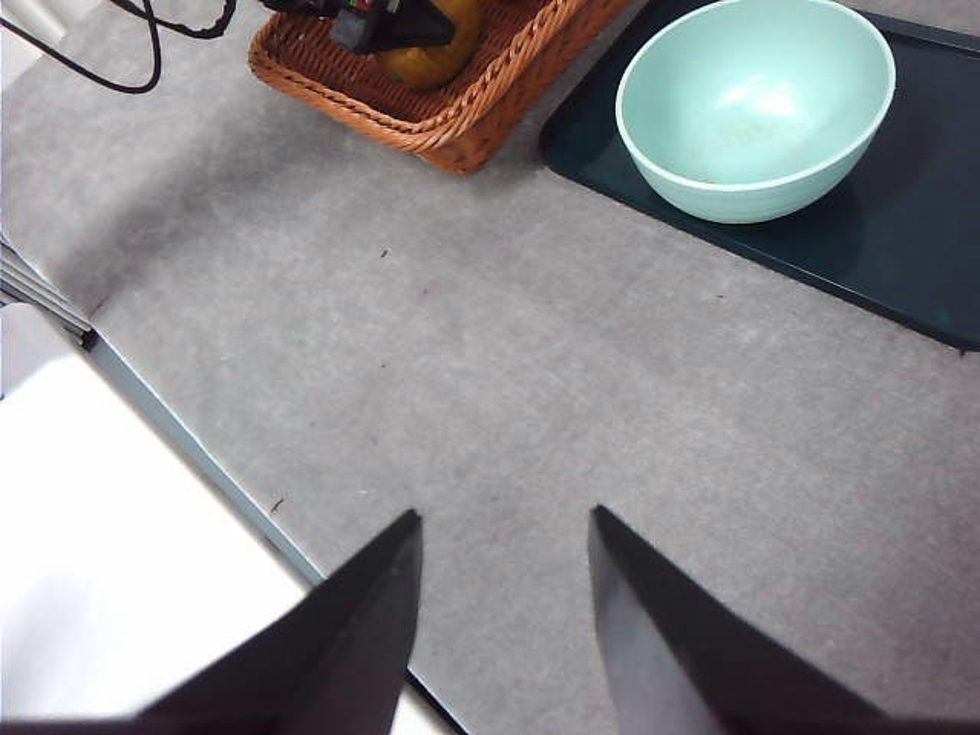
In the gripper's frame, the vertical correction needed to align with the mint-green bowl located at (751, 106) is 6.7 cm up.
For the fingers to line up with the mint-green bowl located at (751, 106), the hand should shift 13.3 cm right.
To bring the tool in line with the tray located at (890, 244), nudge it right.
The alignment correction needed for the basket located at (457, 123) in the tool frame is 2.4 cm left and 6.0 cm up.
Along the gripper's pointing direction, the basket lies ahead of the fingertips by 27.6 cm.
